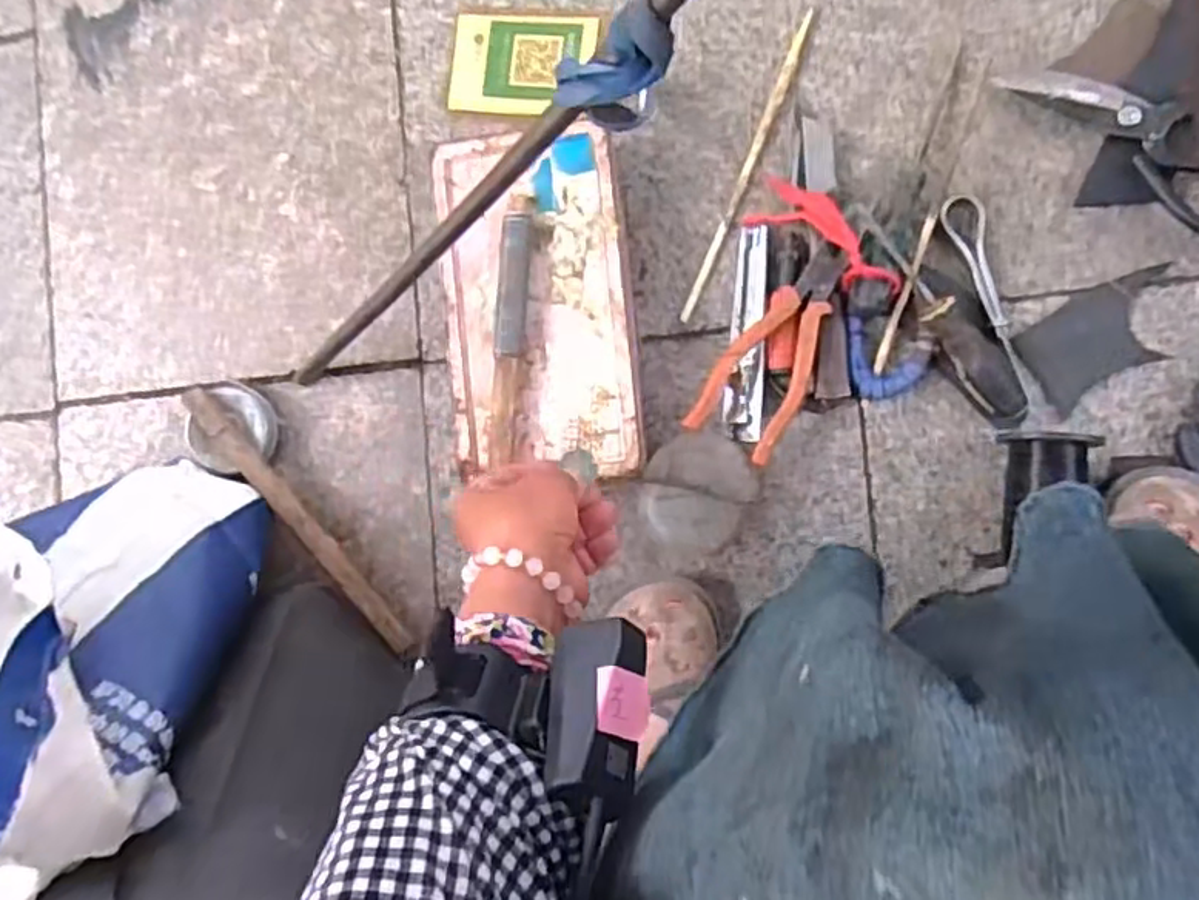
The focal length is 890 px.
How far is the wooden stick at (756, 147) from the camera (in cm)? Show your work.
Edges: (815, 7), (685, 325)
Actual size ~ 22.6 cm
Apparent size = sqrt((815 - 685)**2 + (325 - 7)**2) = 344 px
Depth = focal length * actual size / apparent size = 890 * 22.6 / 344 = 58.5 cm
